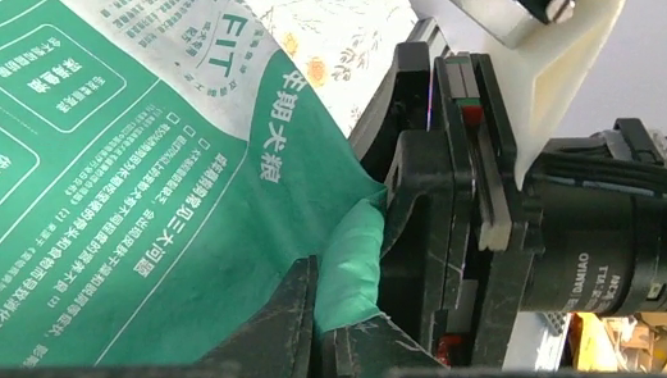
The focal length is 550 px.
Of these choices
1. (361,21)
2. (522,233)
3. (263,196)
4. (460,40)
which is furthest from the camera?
(460,40)

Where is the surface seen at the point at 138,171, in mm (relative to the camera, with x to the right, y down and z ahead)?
(-50, -5, 143)

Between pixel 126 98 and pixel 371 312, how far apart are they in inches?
3.61

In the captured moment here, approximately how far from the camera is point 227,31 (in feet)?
0.545

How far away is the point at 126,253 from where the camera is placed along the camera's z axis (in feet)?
0.446

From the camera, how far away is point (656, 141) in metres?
0.166

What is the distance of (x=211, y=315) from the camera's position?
0.139 metres

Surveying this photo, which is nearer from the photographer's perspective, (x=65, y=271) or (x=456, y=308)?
(x=65, y=271)

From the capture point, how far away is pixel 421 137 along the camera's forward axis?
0.142m

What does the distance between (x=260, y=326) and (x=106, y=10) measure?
113 mm

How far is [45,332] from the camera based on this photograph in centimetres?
12.6

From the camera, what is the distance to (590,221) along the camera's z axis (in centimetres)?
15.5

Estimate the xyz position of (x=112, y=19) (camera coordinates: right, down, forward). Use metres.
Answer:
(-0.064, -0.049, 0.160)

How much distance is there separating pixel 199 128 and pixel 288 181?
0.029 meters

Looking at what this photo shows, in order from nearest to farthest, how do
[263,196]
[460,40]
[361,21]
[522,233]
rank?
[522,233], [263,196], [361,21], [460,40]

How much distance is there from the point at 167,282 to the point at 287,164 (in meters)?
0.043

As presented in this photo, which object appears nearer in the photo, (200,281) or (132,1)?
(200,281)

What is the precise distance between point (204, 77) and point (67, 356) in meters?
0.082

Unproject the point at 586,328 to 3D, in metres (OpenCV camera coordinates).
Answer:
(1.195, 0.660, 2.557)

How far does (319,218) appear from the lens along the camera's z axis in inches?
5.68

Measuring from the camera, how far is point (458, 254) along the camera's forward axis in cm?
14.3

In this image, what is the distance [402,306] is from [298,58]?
393 mm

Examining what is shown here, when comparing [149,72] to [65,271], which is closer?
[65,271]
